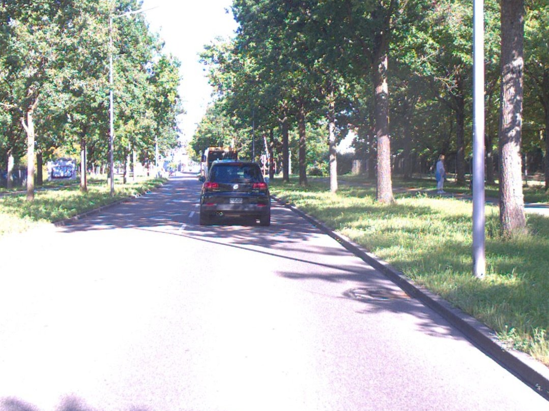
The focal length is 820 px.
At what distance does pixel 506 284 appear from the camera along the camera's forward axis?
882 centimetres

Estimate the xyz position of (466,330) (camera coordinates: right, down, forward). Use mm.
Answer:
(1842, 1143, 7941)

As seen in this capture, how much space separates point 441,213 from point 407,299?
1254cm

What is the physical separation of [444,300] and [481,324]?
4.53 feet

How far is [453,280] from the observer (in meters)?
9.41

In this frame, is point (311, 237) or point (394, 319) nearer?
point (394, 319)

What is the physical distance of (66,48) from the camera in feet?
110

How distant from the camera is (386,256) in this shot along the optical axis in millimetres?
13024

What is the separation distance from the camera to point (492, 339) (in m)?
7.26

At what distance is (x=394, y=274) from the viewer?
11769 millimetres

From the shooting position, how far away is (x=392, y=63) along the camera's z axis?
27021mm

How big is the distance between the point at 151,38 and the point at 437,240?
41.2 metres

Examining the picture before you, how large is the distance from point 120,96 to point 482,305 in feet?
113

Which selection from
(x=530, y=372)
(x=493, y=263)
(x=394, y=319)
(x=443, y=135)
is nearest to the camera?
(x=530, y=372)

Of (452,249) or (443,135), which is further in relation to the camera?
(443,135)

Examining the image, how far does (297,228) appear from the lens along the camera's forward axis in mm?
20311

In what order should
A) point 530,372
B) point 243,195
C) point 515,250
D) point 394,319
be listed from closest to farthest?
point 530,372 → point 394,319 → point 515,250 → point 243,195

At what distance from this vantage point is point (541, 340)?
6.62m

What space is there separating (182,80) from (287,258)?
42.2m

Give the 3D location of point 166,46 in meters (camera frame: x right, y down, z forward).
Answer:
(-7.13, -10.00, 53.86)

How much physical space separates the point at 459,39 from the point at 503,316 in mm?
15733

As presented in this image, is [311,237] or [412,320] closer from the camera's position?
[412,320]

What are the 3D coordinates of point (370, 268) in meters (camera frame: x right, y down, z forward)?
(1.46, 0.92, 12.68)
